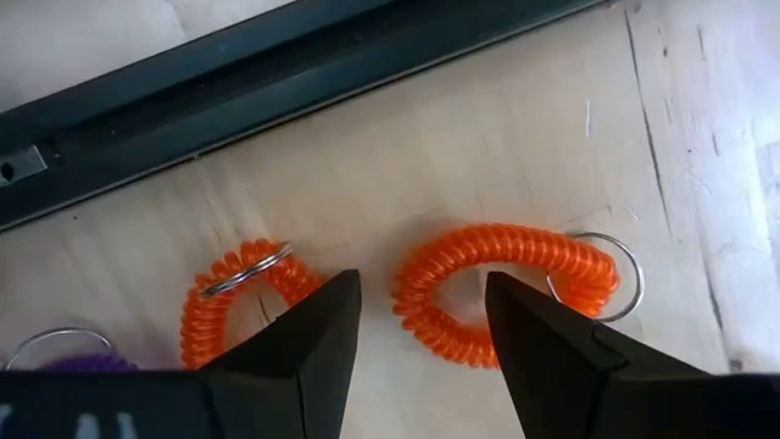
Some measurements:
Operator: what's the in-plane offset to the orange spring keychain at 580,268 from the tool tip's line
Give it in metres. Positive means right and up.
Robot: 0.040, 0.008
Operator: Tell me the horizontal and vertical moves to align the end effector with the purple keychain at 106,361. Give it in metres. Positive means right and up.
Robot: -0.087, -0.015
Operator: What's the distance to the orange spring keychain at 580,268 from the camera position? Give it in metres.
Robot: 0.106
